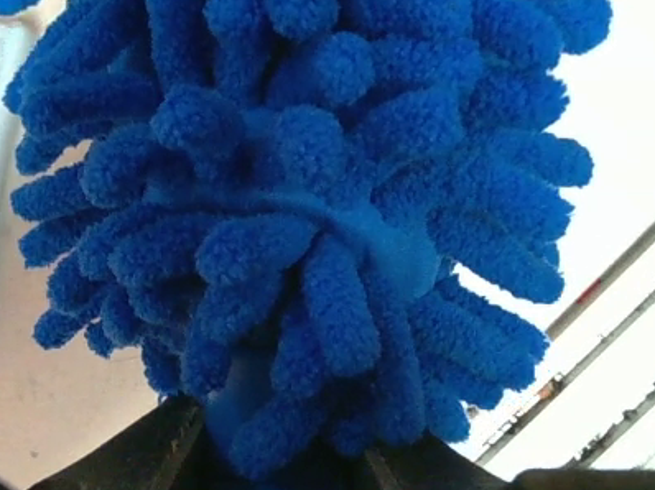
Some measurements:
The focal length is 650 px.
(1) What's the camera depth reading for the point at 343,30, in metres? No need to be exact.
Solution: 0.10
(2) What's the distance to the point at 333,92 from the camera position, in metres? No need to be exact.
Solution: 0.09
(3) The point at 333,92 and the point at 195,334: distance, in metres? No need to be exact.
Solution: 0.04
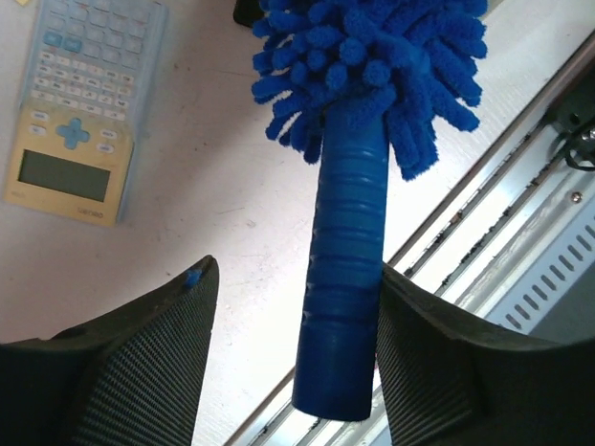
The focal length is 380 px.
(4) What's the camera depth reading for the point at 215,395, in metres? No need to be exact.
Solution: 0.30
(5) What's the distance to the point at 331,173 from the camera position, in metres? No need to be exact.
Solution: 0.13
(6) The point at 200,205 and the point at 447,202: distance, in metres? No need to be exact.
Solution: 0.20
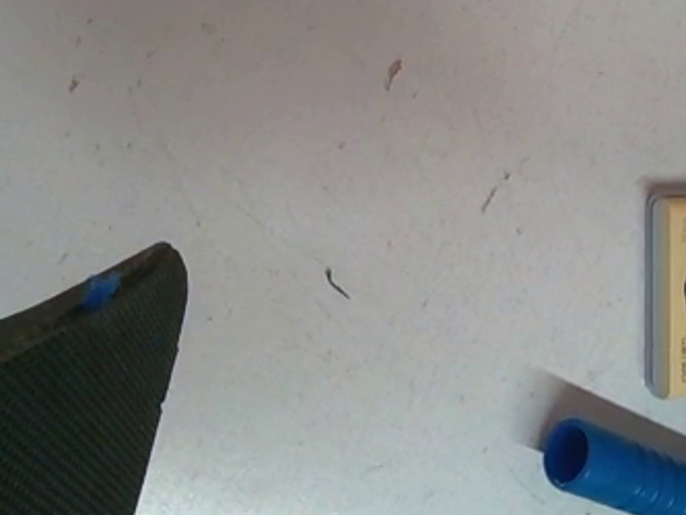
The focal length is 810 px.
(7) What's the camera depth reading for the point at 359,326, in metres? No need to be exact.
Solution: 0.27
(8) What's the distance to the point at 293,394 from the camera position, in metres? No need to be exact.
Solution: 0.26
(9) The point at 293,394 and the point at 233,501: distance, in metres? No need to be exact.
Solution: 0.04
